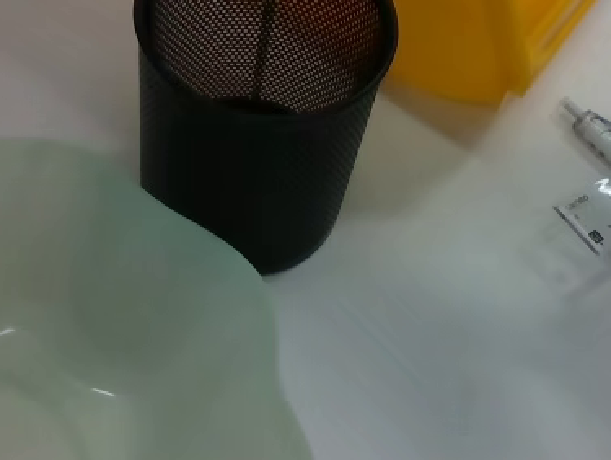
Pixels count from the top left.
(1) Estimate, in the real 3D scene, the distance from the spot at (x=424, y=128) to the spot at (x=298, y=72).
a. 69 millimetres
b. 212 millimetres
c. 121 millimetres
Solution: a.
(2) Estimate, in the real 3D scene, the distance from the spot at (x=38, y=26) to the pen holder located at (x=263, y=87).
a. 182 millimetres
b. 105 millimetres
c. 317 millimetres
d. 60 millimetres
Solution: b.
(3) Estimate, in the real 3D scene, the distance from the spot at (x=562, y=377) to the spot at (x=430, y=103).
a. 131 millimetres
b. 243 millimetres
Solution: a.
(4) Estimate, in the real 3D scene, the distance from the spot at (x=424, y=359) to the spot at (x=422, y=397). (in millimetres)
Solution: 15 millimetres
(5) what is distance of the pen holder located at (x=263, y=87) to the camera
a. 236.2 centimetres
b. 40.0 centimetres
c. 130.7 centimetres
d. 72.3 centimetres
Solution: b.
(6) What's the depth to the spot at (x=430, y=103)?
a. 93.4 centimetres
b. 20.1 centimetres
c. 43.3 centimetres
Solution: c.
